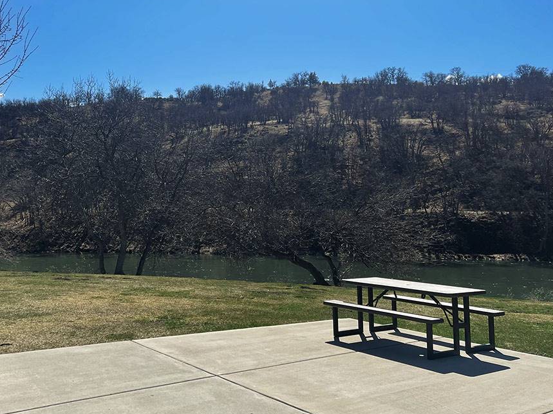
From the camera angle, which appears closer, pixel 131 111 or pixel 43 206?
pixel 131 111

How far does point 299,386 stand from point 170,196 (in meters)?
20.5

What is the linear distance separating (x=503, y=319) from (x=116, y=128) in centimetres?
1880

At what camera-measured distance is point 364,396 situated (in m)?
4.49

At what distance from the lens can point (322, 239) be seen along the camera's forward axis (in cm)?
2278

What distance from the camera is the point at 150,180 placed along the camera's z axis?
78.7 ft

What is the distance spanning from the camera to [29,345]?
20.4 feet

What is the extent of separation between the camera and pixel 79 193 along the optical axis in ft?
75.9

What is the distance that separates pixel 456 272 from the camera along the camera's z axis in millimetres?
33457

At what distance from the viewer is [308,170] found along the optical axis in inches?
1911

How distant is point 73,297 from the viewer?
33.5 ft

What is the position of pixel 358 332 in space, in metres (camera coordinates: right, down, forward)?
(1.04, 1.59, 6.98)

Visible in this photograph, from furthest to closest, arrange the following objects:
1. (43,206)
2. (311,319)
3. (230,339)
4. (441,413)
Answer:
1. (43,206)
2. (311,319)
3. (230,339)
4. (441,413)

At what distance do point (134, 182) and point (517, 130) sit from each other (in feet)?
219

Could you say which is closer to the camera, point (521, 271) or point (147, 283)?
point (147, 283)

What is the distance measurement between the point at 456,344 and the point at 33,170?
2864 cm

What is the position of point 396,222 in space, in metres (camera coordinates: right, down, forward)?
(5.06, 0.67, 23.31)

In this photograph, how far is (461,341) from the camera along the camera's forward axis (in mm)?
7091

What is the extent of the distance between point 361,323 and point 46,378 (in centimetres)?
381

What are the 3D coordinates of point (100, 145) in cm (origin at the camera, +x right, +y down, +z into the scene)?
(-762, -266, 2338)

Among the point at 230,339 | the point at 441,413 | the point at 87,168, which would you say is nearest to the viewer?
the point at 441,413

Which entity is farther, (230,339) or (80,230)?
(80,230)

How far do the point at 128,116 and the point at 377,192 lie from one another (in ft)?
49.5
